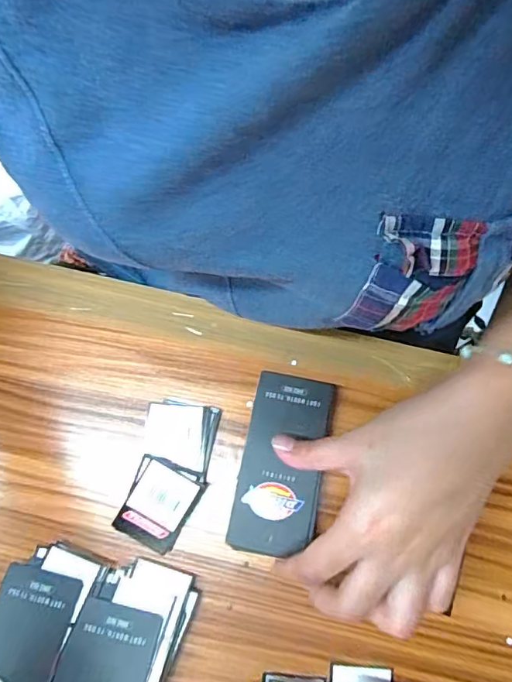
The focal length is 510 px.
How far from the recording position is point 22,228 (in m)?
0.917

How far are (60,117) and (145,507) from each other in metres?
0.231

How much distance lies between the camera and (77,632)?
30.6 cm

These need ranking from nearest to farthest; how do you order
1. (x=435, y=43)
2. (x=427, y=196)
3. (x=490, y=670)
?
(x=435, y=43), (x=427, y=196), (x=490, y=670)

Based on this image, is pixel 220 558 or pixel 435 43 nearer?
pixel 435 43

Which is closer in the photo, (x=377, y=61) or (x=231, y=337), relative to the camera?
(x=377, y=61)

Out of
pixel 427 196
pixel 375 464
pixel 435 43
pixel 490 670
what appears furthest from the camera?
pixel 490 670

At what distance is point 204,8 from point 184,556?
298mm

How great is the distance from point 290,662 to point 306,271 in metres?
0.243

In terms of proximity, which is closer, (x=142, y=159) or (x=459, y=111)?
(x=459, y=111)

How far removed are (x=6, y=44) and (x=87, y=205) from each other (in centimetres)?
6.4

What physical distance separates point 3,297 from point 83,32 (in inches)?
9.89

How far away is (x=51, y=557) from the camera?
32.6cm

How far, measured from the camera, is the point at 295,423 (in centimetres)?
33.3

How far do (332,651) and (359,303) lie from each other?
222 millimetres

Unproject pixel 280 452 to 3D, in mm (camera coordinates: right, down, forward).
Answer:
(15, 65, 302)

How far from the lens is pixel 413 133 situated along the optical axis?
0.533 ft

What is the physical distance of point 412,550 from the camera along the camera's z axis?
25.1cm

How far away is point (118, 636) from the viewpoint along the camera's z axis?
0.306 m

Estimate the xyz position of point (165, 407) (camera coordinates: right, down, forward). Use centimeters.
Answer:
(-5.9, 4.2, 33.7)

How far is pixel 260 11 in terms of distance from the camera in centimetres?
14.5

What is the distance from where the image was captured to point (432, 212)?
0.179 metres

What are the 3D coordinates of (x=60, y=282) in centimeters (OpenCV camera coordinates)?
(-14.3, -4.4, 37.6)
